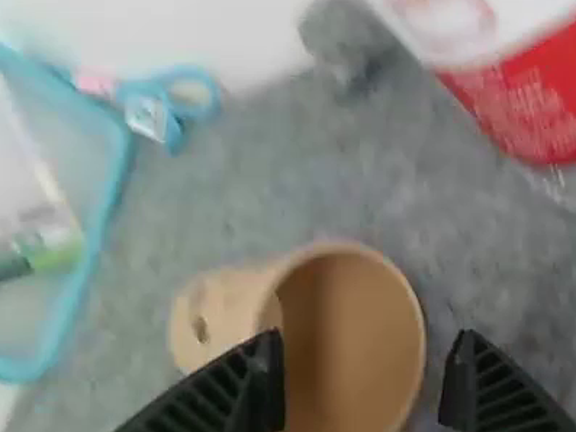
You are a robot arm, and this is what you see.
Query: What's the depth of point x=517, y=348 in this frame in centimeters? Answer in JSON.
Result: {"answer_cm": 21.2}
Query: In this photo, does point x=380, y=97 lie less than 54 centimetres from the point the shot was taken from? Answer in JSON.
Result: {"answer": true}
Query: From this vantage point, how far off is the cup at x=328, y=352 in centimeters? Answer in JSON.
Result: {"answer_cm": 24.3}
